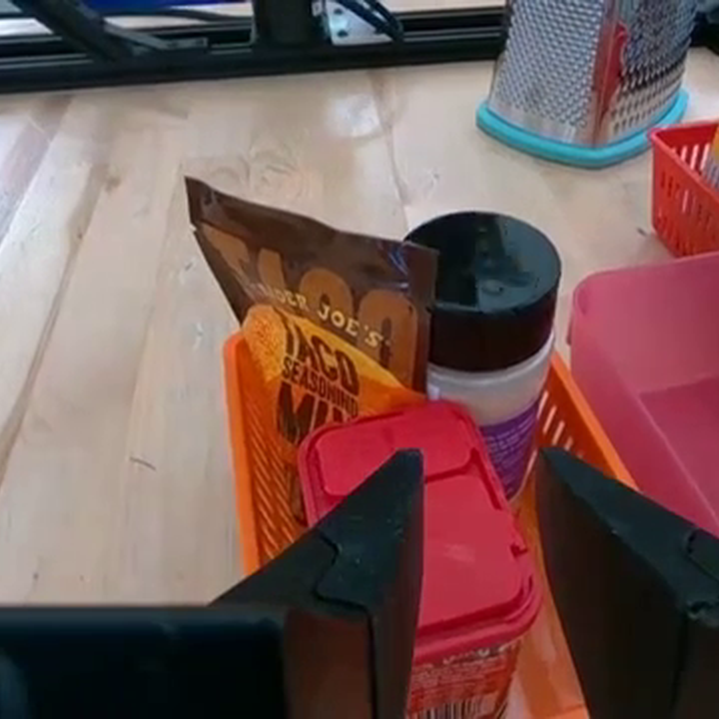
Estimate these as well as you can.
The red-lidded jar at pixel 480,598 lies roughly 0.043 m from the fingertips.
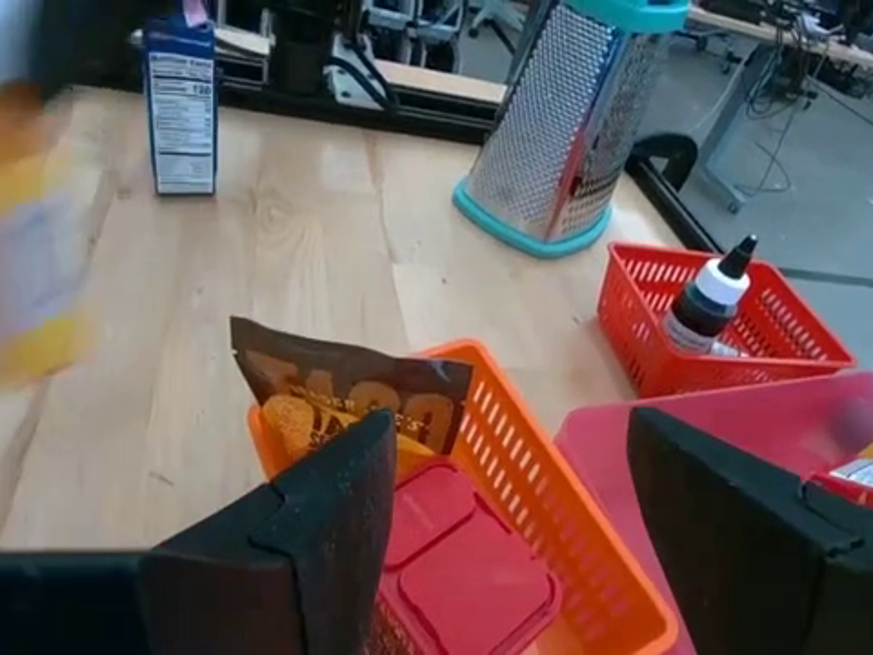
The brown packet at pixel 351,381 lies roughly 0.094 m from the fingertips.
